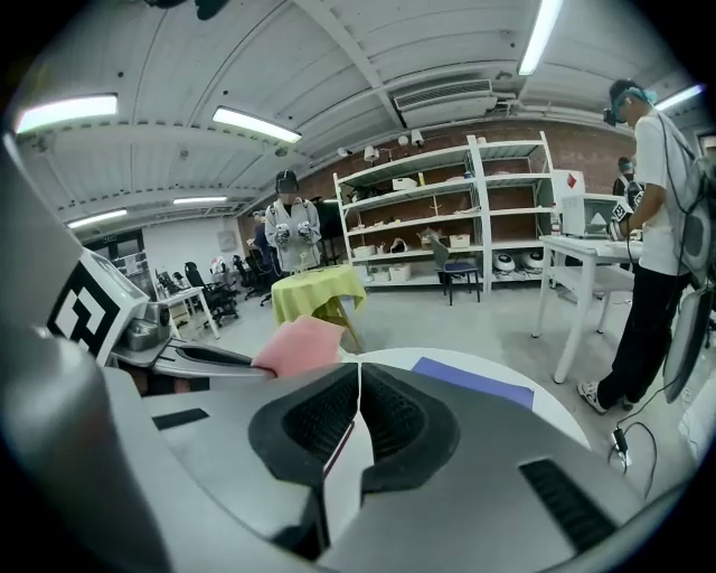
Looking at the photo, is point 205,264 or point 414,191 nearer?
point 414,191

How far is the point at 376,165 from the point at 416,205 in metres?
0.886

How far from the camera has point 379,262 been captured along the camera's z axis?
3.034 metres

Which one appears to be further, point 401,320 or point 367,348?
point 401,320

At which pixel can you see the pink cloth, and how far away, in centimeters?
(297, 344), 15.8 centimeters

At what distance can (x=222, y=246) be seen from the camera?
4372 mm

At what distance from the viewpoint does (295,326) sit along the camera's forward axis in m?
0.165

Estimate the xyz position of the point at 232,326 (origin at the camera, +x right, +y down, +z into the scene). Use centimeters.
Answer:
(-200.0, 72.4, 224.2)

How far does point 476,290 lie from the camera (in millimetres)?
1981

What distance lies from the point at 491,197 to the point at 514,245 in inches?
34.13

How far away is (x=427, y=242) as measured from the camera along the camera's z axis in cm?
206.8

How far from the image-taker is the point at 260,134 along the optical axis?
1956 millimetres

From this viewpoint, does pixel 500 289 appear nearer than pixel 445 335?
No

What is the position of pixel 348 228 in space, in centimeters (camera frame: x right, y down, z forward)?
(-20.8, -94.9, 305.2)

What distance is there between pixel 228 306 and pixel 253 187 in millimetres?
3119

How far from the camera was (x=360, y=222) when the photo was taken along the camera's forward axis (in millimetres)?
2958

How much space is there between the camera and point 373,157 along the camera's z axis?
2.099 metres

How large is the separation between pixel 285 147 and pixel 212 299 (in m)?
2.919
